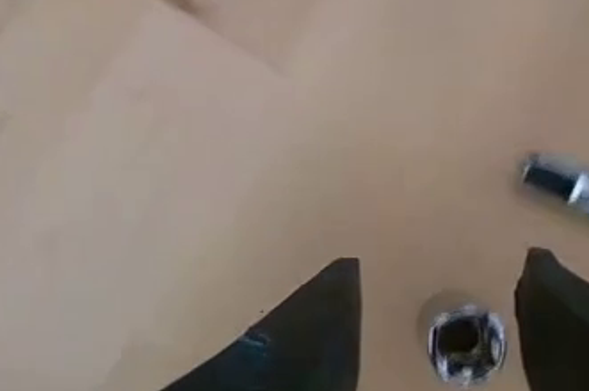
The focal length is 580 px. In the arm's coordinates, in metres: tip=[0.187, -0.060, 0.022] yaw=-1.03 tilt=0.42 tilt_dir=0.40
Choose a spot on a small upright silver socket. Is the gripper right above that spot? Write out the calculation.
Small upright silver socket: at (465, 345)
Going straight down, the gripper lands at: (417, 271)
Gap right in the image ≈ 0.007 m
Gap up in the image ≈ -0.014 m
Image right, in the arm's axes = (cos(yaw), sin(yaw)) = (cos(-1.03), sin(-1.03)) = (0.515, -0.857)
Image up, in the arm's axes = (-sin(yaw), cos(yaw)) = (0.857, 0.515)
Move = gap right × image right + gap up × image up = 0.007 × (0.515, -0.857) + (-0.014) × (0.857, 0.515) = (-0.008, -0.013) m
New position = tip + move = (0.187, -0.060) + (-0.008, -0.013) = (0.179, -0.073) m
Distance to move = √((-0.008)² + (-0.013)²) = 0.015 m
Lined up (within 0.02 m)? 0.015 < 0.02, so yes
